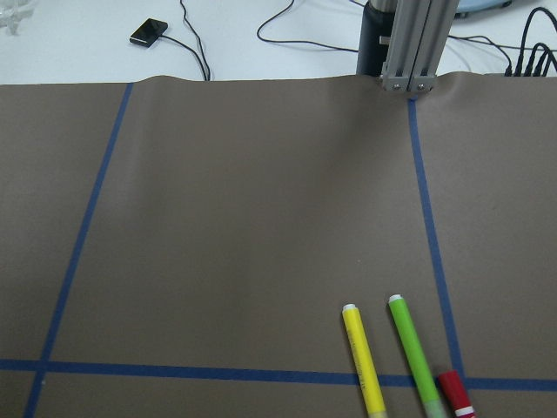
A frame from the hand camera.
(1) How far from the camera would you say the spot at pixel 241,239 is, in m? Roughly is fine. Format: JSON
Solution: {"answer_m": 0.46}
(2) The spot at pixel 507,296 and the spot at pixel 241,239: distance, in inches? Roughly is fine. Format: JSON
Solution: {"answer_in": 11}
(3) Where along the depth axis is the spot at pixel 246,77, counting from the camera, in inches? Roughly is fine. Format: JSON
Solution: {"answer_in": 29}
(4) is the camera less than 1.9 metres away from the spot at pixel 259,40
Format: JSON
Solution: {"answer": true}
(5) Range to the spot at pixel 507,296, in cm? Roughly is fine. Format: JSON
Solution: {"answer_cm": 40}
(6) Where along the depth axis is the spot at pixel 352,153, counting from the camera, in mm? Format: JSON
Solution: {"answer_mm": 507}
